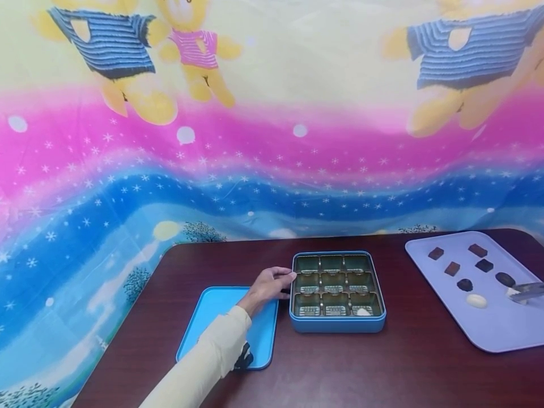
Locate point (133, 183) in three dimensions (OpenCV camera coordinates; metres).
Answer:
(-0.344, -0.058, 0.692)

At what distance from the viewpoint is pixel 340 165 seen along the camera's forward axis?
53.2cm

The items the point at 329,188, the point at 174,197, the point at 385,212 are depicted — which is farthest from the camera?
the point at 174,197

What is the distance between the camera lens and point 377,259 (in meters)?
0.661

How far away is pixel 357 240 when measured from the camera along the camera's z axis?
2.506 ft

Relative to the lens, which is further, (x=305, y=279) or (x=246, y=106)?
(x=305, y=279)

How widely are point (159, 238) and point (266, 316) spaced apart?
0.407m

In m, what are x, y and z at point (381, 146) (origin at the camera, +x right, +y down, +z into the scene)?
(0.206, -0.121, 0.485)

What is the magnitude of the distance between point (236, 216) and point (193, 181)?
0.151 metres

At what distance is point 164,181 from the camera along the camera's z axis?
2.285 ft

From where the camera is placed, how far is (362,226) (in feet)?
2.289

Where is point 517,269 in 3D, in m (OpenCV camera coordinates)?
(0.548, 0.163, 0.559)

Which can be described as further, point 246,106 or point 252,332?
point 252,332

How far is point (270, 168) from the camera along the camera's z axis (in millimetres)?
589

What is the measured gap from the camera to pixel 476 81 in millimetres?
395

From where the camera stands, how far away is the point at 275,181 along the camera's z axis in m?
0.617

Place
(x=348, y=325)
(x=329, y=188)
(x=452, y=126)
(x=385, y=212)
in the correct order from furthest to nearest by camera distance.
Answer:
(x=385, y=212)
(x=329, y=188)
(x=348, y=325)
(x=452, y=126)

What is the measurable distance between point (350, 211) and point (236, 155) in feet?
1.012

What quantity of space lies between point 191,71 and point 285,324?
58.6 cm

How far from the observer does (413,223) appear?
2.349ft

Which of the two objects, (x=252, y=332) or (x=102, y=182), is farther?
(x=102, y=182)

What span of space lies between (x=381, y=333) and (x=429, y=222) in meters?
0.376

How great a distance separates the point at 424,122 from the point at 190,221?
648 mm
